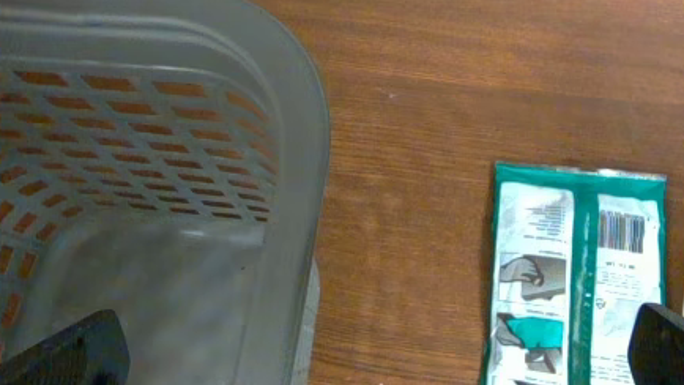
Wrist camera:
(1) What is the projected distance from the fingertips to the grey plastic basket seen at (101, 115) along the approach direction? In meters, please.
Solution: approximately 0.177 m
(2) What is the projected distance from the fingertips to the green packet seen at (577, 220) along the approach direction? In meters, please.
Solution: approximately 0.287 m
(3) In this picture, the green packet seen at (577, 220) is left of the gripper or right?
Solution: right
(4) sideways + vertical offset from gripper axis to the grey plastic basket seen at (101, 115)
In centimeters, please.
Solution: 14.6 cm to the left / 2.6 cm down
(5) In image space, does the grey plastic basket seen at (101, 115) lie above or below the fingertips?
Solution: above
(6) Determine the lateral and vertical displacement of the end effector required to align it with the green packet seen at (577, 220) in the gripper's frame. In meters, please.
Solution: 0.162 m to the right / 0.162 m down
